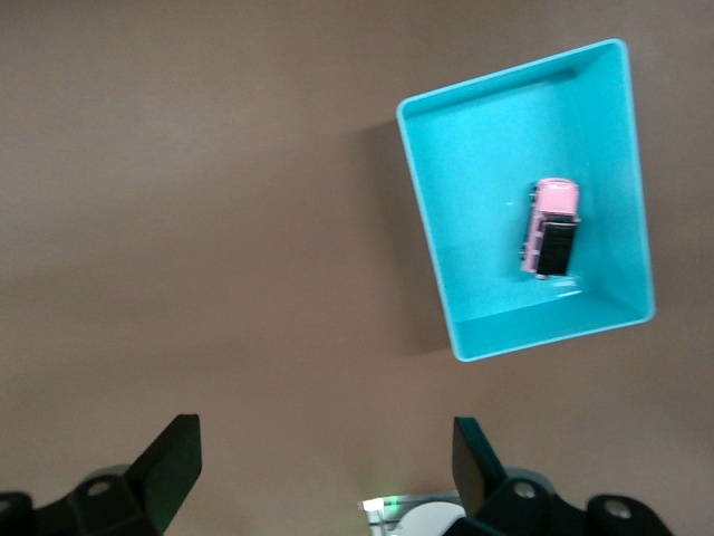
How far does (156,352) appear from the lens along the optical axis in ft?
2.17

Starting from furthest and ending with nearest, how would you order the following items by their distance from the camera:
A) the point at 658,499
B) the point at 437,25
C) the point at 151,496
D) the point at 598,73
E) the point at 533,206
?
1. the point at 658,499
2. the point at 533,206
3. the point at 437,25
4. the point at 598,73
5. the point at 151,496

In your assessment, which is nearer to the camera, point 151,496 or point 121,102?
point 151,496

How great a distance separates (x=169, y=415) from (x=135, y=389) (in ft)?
0.22

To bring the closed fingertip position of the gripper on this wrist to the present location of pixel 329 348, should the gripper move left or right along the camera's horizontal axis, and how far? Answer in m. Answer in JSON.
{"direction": "left", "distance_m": 0.033}

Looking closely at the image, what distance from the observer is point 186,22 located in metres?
0.54

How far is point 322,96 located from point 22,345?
0.60 m

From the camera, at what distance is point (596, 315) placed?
53.8cm

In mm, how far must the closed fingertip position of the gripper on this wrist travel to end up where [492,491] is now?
70

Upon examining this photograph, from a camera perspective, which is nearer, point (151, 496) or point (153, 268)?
point (151, 496)

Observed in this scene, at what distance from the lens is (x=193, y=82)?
0.56 metres

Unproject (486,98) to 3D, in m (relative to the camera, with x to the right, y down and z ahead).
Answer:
(0.163, -0.217, 0.547)

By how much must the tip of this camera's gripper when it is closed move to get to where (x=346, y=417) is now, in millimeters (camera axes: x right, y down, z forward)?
(-9, 170, 509)

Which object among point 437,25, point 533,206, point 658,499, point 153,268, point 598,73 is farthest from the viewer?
point 658,499

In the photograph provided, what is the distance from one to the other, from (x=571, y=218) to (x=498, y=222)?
0.300 ft

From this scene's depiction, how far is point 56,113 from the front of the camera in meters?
0.58

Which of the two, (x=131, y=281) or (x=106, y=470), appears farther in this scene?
(x=106, y=470)

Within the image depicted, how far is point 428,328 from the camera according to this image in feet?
2.06

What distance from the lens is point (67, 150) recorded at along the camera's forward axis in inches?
23.16

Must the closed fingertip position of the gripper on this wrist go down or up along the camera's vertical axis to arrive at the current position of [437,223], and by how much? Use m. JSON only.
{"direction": "up", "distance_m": 0.122}

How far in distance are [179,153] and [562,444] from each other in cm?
71.2

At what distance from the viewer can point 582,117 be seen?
53.0cm

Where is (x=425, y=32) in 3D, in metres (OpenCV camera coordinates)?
(0.082, -0.292, 0.529)

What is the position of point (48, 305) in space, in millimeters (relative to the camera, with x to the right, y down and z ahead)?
(-472, 54, 649)

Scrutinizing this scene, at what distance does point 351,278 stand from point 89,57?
1.475 ft

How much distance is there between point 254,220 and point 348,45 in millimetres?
258

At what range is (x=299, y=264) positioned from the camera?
61.3 cm
